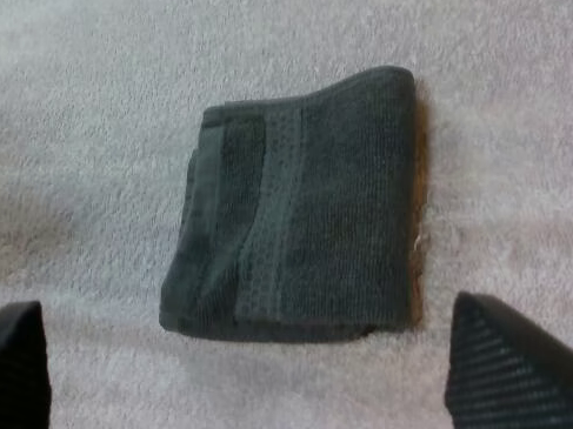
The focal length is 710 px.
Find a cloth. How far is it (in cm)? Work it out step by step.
Position in the image: (294, 246)
Endpoints: (284, 340), (291, 99)
Size in pixels = sqrt((291 - 284)^2 + (340 - 99)^2) = 241 px
True size ≈ 13.6 cm
Depth = focal length * true size / size in pixels = 710 * 13.6 / 241 = 40.1 cm
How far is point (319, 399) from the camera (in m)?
0.363
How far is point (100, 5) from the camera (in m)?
0.595
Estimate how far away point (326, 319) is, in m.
0.350
